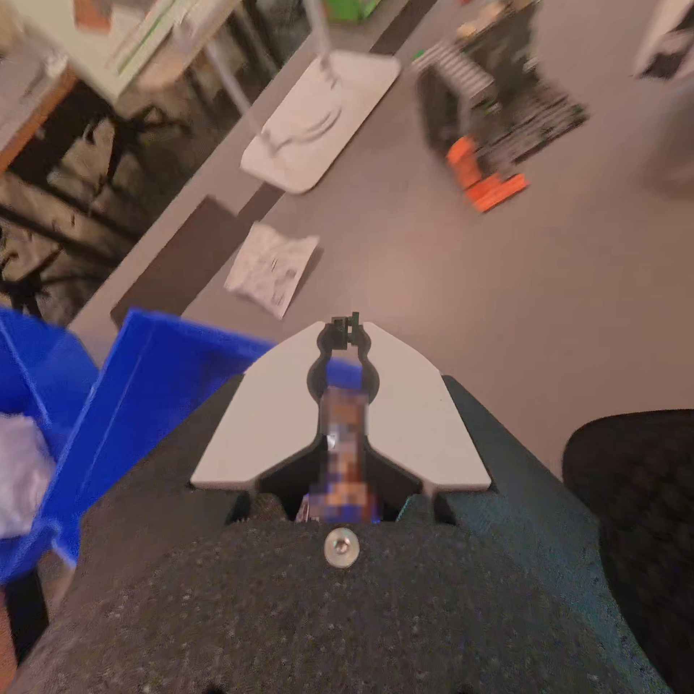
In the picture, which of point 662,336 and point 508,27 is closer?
point 662,336

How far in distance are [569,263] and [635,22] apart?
27.2 centimetres

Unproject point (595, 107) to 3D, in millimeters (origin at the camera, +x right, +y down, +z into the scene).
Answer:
(243, -234, 285)

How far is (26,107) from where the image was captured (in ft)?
3.385

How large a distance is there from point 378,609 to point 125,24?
0.418m

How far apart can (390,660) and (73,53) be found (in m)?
0.420

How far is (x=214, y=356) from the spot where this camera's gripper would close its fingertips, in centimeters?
28.1

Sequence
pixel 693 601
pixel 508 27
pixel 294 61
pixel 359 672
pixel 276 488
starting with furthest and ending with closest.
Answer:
pixel 294 61 > pixel 508 27 > pixel 693 601 > pixel 276 488 > pixel 359 672

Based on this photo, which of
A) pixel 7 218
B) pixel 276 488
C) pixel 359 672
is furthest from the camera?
pixel 7 218

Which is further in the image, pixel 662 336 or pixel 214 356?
pixel 214 356

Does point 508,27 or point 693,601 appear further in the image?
point 508,27

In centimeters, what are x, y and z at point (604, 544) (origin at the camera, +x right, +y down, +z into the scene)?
(16.8, 12.9, 19.0)

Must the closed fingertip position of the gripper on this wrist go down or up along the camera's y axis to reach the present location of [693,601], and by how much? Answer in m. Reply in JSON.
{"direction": "down", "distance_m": 0.158}

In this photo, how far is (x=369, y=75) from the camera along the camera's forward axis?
40.5 cm

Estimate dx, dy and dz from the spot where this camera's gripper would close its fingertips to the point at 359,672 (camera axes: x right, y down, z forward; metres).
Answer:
(0.003, 0.051, -0.106)

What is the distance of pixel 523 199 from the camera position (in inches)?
11.30

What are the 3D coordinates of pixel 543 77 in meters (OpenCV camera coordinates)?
(0.210, -0.288, 0.312)

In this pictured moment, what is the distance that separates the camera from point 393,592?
1.73 inches

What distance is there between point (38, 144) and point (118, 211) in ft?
2.800

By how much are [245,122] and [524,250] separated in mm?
486

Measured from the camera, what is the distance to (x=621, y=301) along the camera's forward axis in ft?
0.775

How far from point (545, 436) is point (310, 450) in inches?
9.27

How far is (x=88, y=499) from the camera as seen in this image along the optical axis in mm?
288

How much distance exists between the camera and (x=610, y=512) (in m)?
0.192

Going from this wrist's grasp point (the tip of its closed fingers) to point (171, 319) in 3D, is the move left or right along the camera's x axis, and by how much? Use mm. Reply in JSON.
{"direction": "left", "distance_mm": 158}

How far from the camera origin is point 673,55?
18.5 cm

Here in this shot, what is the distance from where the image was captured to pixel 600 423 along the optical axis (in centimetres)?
21.3
